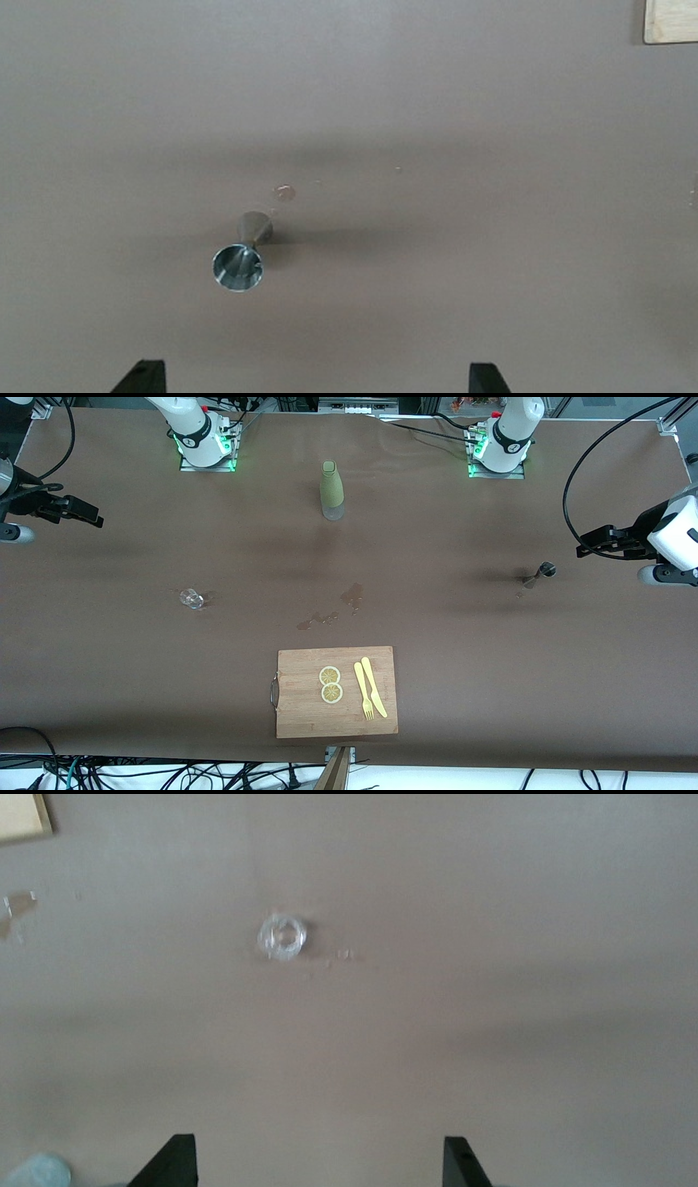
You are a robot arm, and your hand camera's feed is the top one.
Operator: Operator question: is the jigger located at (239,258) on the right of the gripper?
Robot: no
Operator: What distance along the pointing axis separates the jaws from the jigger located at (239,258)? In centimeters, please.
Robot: roughly 33 centimeters
